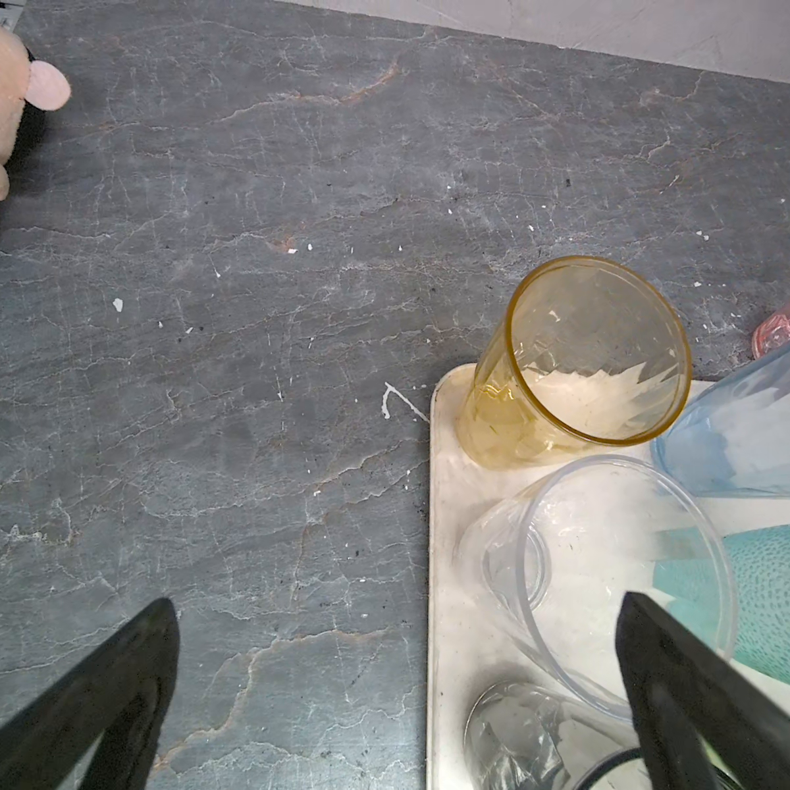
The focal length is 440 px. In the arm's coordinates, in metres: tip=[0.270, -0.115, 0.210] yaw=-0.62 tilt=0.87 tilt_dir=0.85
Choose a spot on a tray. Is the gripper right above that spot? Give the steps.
Tray: at (473, 656)
Where the gripper would land: (356, 593)
Gap right in the picture: about 0.072 m
Gap up in the picture: about -0.033 m
Picture right, in the arm's axes = (cos(yaw), sin(yaw)) = (cos(-0.62), sin(-0.62)) = (0.814, -0.581)
Picture up, in the arm's axes = (-sin(yaw), cos(yaw)) = (0.581, 0.814)
Move = gap right * picture right + gap up * picture up = 0.072 * (0.814, -0.581) + (-0.033) * (0.581, 0.814) = (0.039, -0.069) m
Goal = tip + move = (0.270, -0.115) + (0.039, -0.069) = (0.309, -0.184) m
Length of the move = sqrt(0.039^2 + (-0.069)^2) = 0.079 m
Lined up (within 0.02 m)? 0.079 >= 0.02, so no
